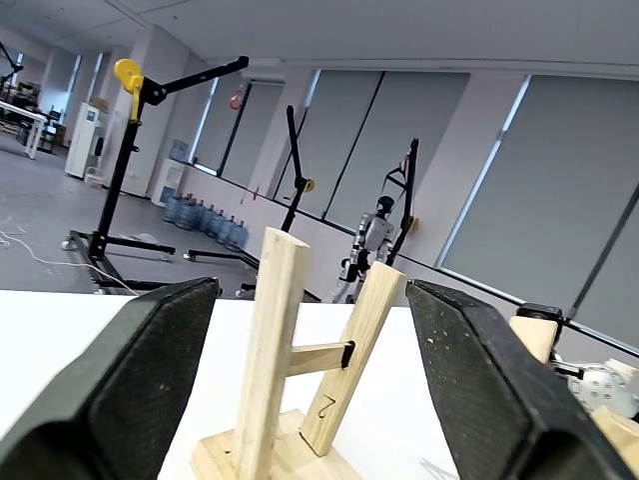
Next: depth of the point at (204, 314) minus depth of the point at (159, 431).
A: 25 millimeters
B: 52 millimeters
A
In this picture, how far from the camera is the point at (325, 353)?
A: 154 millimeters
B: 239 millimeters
B
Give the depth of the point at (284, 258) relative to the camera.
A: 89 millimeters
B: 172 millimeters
B
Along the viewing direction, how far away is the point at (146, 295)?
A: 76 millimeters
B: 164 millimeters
A
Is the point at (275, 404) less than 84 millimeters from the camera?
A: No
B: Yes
A
